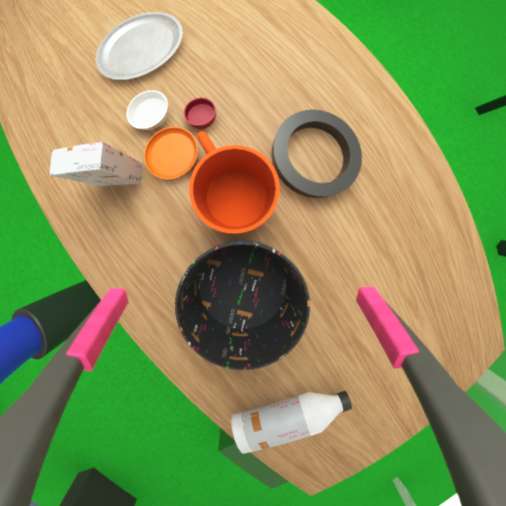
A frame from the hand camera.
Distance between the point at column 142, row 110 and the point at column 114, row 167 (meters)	0.12m
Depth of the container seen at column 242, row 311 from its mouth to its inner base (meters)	0.09m
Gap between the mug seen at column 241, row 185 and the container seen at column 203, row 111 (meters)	0.03m
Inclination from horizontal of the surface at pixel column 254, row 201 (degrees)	0 deg
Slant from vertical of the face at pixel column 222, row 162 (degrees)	1 deg
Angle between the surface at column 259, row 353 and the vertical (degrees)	1 deg
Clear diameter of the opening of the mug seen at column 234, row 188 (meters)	0.07m
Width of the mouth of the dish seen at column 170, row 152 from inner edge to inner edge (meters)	0.06m
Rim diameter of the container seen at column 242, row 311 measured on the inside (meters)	0.12m
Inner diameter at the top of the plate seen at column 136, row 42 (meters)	0.12m
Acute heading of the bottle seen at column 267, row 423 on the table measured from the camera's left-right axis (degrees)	19 deg
